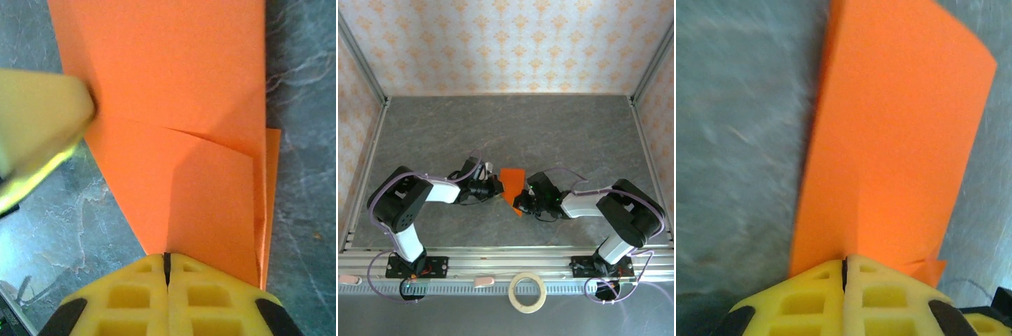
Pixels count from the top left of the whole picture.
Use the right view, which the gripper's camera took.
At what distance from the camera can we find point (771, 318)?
0.059 m

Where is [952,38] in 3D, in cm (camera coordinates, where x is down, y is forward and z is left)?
(-5.5, 11.6, -4.6)

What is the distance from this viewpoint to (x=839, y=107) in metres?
0.078

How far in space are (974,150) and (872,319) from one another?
0.145m

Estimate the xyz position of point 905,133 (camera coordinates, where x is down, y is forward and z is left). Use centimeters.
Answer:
(-1.3, 10.6, -2.4)

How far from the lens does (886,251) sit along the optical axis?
0.112 meters

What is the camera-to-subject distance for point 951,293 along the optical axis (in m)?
0.195

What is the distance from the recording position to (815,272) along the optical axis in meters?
0.079

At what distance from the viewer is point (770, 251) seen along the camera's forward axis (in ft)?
0.237

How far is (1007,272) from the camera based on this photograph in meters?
0.356

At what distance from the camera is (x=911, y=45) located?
9.7cm

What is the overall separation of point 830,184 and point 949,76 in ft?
0.257

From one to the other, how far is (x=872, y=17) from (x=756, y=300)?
8.2cm

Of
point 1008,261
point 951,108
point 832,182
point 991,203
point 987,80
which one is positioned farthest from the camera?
point 1008,261

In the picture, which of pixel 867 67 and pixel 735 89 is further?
pixel 867 67

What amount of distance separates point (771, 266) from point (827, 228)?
20 millimetres

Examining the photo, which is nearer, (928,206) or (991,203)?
(928,206)

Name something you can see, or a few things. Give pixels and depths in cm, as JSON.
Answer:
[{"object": "paper plane", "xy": [899, 140], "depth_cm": 10.4}]
